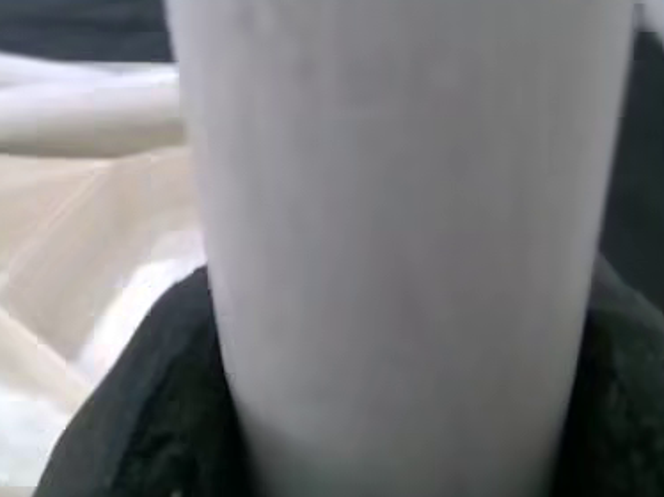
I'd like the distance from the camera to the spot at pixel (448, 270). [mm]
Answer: ~54 mm
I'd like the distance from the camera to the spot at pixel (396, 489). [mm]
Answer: ~64 mm
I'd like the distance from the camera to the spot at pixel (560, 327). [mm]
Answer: ~61 mm
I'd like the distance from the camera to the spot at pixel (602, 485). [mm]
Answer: ~65 mm
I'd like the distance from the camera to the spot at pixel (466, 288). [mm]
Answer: ~55 mm
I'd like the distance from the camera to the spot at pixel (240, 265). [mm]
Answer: ~59 mm
